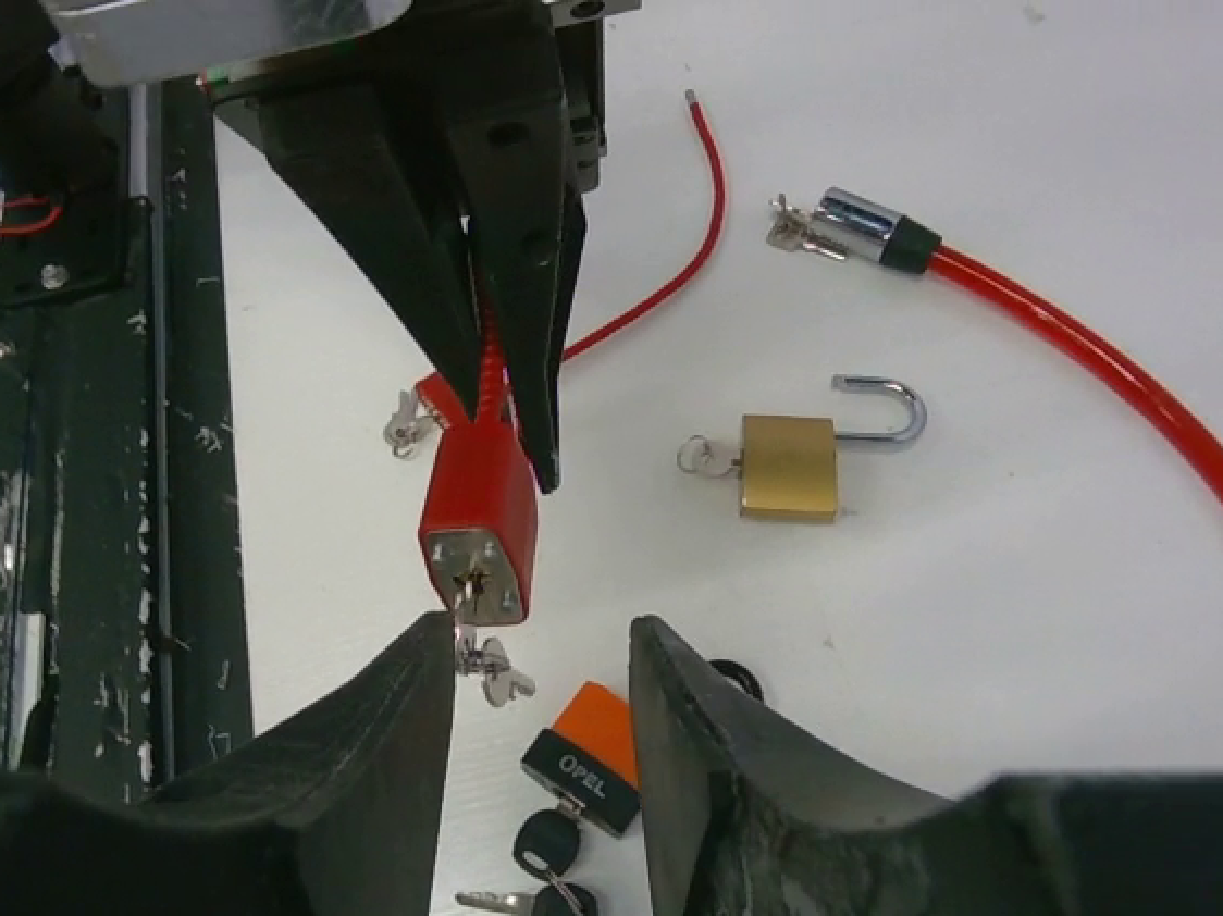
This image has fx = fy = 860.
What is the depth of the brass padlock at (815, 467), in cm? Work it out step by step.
Physical span ≈ 4.8 cm
Edge pixels: (793, 416), (836, 514)
Apparent span = √((836 − 793)² + (514 − 416)²) = 107 px
Depth = focal length × physical span ÷ apparent span = 860 × 4.8 ÷ 107 = 38.6 cm
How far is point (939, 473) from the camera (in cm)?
37.4
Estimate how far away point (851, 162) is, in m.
0.460
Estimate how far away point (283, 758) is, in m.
0.084
